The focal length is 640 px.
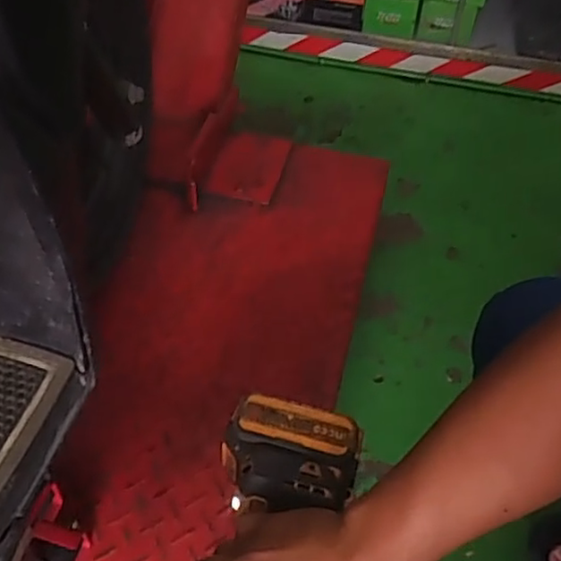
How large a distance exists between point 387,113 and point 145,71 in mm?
474

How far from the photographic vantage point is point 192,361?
2.439 ft

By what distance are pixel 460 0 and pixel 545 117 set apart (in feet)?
0.924

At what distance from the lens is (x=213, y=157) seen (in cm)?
91.4

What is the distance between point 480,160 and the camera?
1.182m

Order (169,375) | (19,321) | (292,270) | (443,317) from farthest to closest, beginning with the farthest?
(443,317)
(292,270)
(169,375)
(19,321)

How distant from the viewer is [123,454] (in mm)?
682

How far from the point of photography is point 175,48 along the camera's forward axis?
1.140m

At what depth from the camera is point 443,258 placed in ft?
3.443

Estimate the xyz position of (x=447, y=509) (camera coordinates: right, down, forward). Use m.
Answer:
(0.108, 0.146, 0.424)

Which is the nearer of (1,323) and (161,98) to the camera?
(1,323)

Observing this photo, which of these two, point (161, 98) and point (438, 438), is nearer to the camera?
point (438, 438)

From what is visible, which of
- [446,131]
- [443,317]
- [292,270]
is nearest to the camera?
[292,270]

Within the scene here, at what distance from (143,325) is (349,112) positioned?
0.698 meters

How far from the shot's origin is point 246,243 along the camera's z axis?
0.876 m

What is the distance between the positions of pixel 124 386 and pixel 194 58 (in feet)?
2.270

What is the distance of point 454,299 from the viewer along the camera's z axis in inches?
38.76

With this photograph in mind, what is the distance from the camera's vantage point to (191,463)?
2.231 feet

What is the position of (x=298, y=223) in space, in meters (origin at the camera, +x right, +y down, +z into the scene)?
(0.026, -0.083, 0.911)

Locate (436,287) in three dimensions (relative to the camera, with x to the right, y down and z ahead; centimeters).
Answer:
(24.3, 0.9, 100.4)

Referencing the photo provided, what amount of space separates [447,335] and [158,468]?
0.468m

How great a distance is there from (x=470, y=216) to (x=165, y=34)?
0.625 meters

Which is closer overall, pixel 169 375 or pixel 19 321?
pixel 19 321
